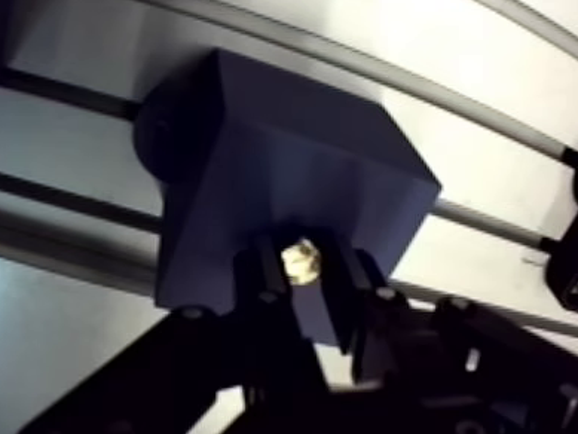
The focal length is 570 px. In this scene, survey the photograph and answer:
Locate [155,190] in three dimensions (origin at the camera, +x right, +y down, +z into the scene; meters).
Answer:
(-0.058, -0.011, 0.244)

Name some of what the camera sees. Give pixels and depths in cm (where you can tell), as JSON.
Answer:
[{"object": "dark blue-grey block", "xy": [294, 177], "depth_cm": 16.8}, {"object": "small bolt", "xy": [299, 259]}]

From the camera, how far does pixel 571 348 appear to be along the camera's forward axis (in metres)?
0.351

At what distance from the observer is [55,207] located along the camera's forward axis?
0.796 feet

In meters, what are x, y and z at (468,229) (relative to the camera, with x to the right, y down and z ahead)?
(0.092, 0.007, 0.281)

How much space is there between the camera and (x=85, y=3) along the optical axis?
197 mm

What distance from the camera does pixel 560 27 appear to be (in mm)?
234

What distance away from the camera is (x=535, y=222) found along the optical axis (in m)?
0.286

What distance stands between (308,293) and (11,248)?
0.145 m

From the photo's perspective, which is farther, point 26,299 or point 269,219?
point 26,299

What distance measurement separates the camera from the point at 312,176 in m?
0.169

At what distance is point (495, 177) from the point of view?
26.7cm

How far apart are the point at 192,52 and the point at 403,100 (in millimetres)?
91

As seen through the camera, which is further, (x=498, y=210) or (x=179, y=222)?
(x=498, y=210)

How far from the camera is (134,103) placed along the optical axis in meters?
0.228

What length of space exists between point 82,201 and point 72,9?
90 mm

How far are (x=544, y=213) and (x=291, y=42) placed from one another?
0.537 feet

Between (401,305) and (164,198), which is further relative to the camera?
(164,198)
